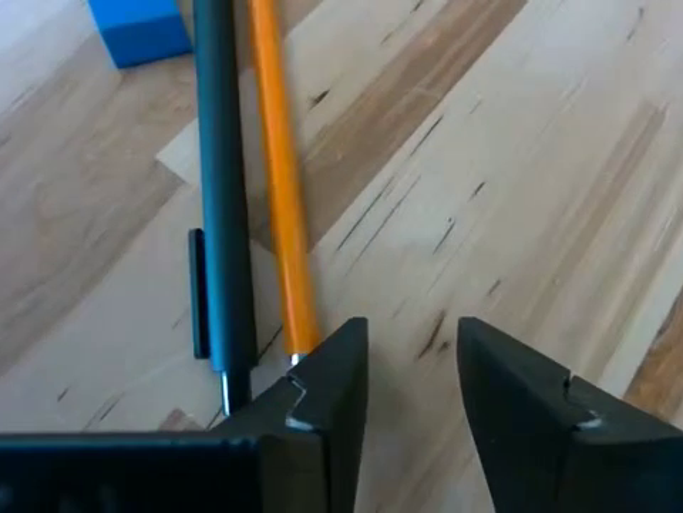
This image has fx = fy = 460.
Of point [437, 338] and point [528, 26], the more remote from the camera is point [528, 26].
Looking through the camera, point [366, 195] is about twelve centimetres away.
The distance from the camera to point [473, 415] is nine centimetres.
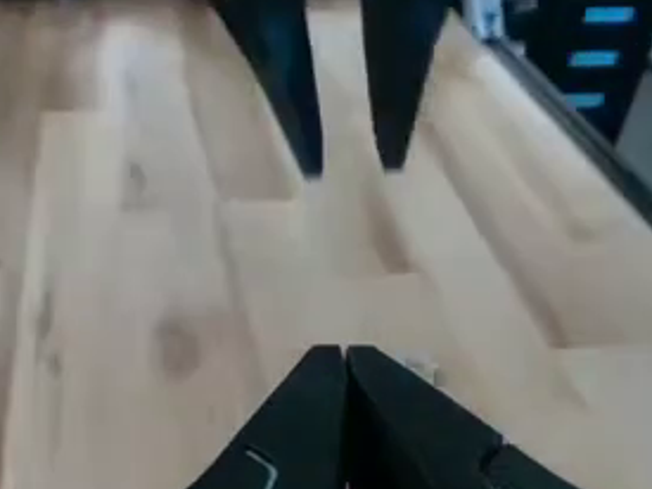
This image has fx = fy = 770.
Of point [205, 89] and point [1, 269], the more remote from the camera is point [205, 89].
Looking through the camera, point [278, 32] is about twenty-six centimetres away.
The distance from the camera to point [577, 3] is seventy centimetres.
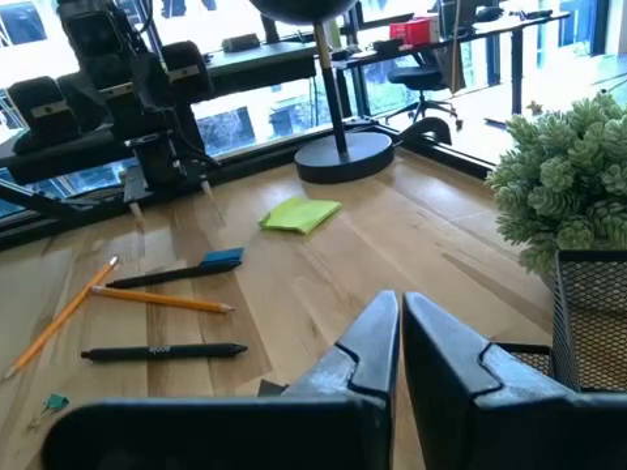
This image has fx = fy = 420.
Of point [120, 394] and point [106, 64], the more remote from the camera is point [106, 64].
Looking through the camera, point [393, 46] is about two hundred forty-six centimetres away.
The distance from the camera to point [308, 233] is forty-nine centimetres.
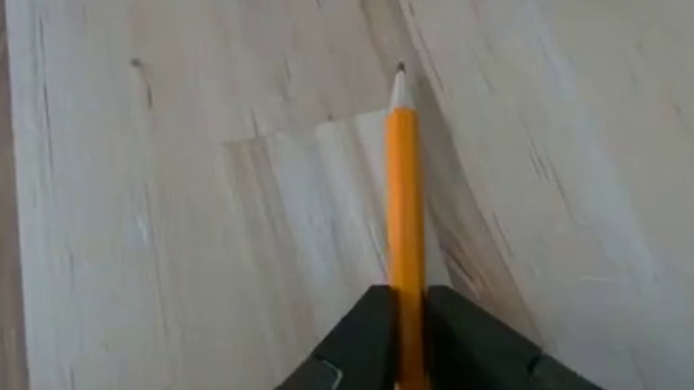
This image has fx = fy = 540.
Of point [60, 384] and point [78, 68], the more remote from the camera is point [78, 68].
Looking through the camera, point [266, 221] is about eleven centimetres away.
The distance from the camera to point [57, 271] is eleven centimetres.
